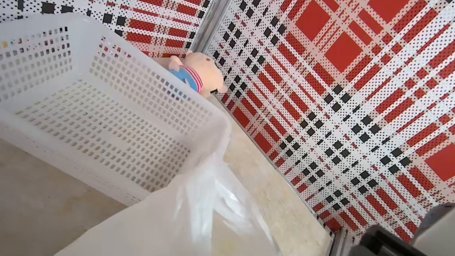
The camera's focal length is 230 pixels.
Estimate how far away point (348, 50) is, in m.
0.585
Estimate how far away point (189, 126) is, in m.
0.518
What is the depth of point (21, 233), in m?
0.285
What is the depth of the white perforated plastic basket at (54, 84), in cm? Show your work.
Real size: about 25.7 cm
Edge pixels: (43, 159), (111, 31)
Size in the image = sqrt((111 - 43)^2 + (159 - 31)^2) = 145 px
Distance from the camera = focal length * real size / size in the image = 230 * 25.7 / 145 = 40.8 cm
